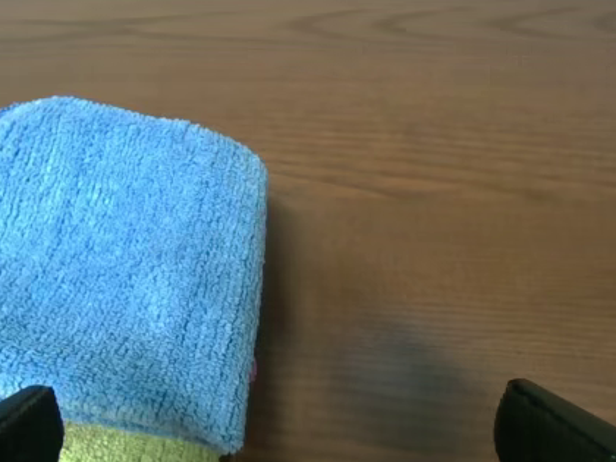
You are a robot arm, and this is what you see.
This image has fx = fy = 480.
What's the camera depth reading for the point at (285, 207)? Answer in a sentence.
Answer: The point at (285, 207) sits 31 cm from the camera.
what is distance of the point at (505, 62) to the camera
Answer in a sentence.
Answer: The depth of the point at (505, 62) is 43 cm.
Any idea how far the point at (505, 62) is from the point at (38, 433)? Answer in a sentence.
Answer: The distance of the point at (505, 62) from the point at (38, 433) is about 45 cm.
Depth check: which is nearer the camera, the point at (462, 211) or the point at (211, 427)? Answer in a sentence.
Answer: For the point at (462, 211) versus the point at (211, 427), closer to the camera is the point at (211, 427).
